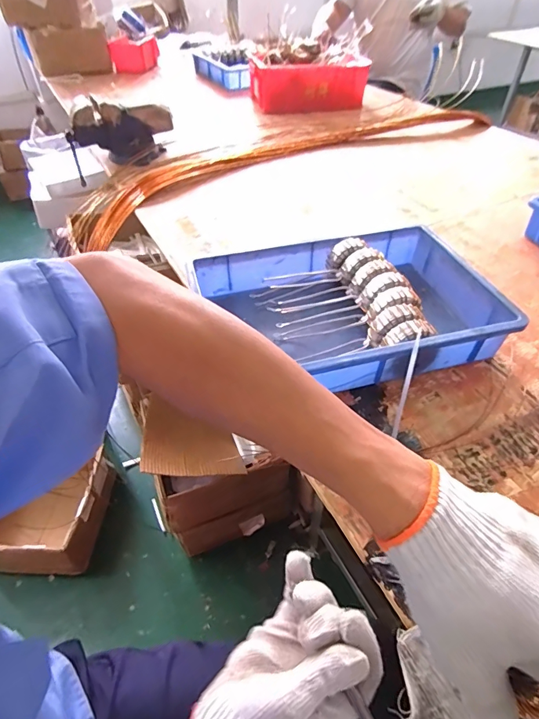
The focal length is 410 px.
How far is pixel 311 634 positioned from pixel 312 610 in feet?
0.05

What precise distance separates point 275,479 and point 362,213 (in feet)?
2.21

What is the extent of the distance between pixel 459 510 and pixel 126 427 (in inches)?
55.19

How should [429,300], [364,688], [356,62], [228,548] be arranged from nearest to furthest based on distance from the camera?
1. [364,688]
2. [429,300]
3. [228,548]
4. [356,62]

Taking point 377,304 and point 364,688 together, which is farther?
point 377,304

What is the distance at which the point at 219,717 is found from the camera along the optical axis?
29.7cm

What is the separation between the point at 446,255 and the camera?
694 millimetres

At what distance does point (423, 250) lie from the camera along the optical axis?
745 mm

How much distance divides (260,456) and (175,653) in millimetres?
553

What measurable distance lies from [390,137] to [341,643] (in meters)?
1.34

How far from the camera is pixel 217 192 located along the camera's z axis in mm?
1045

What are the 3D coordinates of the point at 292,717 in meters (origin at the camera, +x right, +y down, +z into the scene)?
(0.015, 0.240, 0.278)

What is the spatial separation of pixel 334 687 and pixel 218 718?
87 mm

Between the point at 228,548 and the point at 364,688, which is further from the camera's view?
the point at 228,548

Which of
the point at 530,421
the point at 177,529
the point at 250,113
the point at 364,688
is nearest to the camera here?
the point at 364,688

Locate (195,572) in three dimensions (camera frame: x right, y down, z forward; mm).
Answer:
(-200, 571, 1113)

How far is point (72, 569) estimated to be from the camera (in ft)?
3.51

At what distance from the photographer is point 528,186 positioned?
3.381ft

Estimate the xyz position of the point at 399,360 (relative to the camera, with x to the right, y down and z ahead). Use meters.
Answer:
(0.174, 0.001, 0.554)

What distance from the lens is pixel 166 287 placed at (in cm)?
26.2

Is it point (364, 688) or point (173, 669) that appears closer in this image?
point (364, 688)

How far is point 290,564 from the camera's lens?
0.35 metres

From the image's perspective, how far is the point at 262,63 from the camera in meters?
1.44
